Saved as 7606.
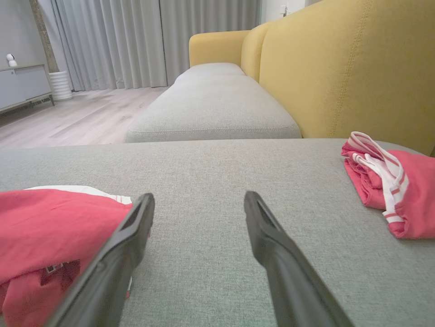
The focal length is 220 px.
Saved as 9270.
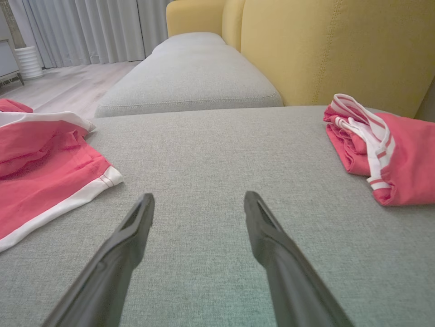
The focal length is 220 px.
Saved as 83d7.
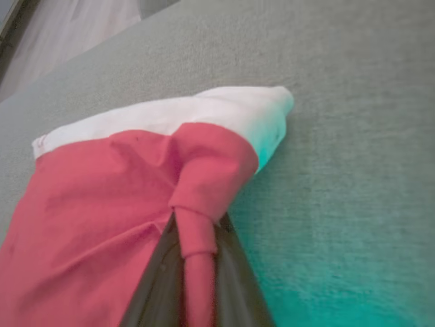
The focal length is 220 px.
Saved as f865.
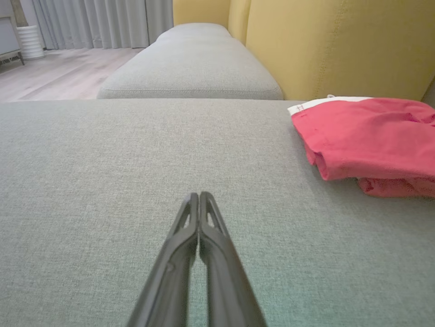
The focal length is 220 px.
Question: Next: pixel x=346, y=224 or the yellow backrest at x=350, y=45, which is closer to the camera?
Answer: The closer one is pixel x=346, y=224.

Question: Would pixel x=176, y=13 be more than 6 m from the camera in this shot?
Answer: Nope

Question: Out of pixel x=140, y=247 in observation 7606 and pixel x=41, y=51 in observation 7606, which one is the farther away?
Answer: Pixel x=41, y=51 in observation 7606 sits farther back.

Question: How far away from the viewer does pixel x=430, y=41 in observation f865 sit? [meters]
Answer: It's roughly 0.53 m from the lens.

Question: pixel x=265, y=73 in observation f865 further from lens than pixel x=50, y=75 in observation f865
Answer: Nope

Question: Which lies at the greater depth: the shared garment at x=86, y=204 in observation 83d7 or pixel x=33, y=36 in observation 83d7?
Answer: Pixel x=33, y=36 in observation 83d7, it's more distant.

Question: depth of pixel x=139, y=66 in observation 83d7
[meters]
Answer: About 0.18 m from the camera.

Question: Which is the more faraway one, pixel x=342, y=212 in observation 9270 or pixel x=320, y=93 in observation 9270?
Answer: pixel x=320, y=93 in observation 9270

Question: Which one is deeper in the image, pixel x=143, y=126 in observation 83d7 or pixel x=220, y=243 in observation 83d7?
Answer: Looks like pixel x=143, y=126 in observation 83d7.

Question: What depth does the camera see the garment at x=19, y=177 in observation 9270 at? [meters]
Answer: The camera is 0.23 m from the garment at x=19, y=177 in observation 9270.

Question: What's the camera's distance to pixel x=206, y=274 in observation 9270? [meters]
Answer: It's roughly 0.15 m from the lens.

